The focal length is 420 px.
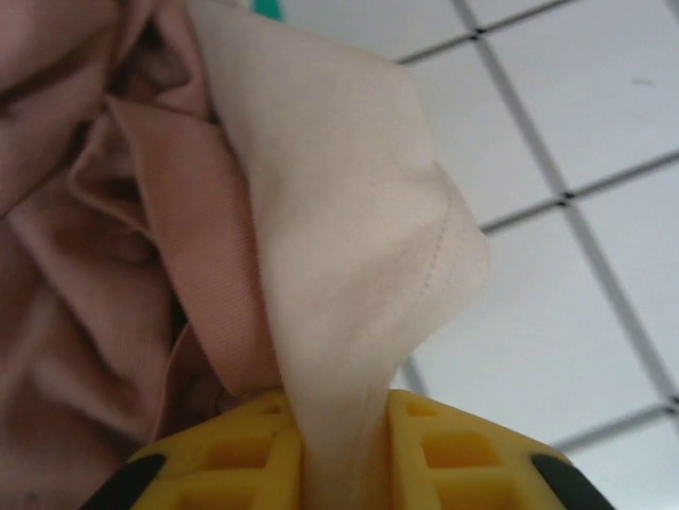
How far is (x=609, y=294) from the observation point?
18.9 centimetres

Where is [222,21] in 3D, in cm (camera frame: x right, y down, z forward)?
(-3.3, -6.7, 11.9)

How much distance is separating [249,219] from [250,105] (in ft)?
0.093

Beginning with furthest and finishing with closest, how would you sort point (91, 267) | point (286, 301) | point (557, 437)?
point (557, 437) → point (91, 267) → point (286, 301)

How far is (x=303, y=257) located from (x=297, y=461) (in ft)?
0.124

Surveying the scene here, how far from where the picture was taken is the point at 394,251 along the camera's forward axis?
0.283 feet

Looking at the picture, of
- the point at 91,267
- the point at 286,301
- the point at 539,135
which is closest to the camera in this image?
the point at 286,301

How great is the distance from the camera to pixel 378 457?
0.067m

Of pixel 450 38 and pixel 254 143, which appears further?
pixel 450 38

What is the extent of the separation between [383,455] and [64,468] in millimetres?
107

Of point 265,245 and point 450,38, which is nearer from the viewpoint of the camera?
point 265,245

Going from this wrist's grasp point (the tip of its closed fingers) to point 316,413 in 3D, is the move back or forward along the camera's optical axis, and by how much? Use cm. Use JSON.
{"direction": "back", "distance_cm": 1.9}

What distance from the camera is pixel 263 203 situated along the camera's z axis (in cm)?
9.5

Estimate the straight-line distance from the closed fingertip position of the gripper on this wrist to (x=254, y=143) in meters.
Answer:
0.066

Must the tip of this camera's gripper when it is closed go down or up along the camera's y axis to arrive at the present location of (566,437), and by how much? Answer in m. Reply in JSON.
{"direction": "down", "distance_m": 0.042}

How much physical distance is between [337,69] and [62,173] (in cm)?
10.0

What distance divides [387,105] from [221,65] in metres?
0.051

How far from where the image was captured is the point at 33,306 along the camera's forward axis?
0.133 metres

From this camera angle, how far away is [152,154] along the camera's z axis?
0.116 metres

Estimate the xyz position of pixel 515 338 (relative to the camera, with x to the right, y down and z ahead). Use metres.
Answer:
(0.080, 0.036, 0.188)

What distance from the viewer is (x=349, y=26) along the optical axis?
0.752 feet

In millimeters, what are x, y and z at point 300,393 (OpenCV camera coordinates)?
(-7, 25, 76)

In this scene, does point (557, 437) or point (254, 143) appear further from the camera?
point (557, 437)

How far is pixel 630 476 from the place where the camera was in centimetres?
17.3

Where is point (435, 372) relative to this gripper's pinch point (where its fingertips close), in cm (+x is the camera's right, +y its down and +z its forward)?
(4.3, 1.7, 9.4)

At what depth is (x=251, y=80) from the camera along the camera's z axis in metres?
0.106
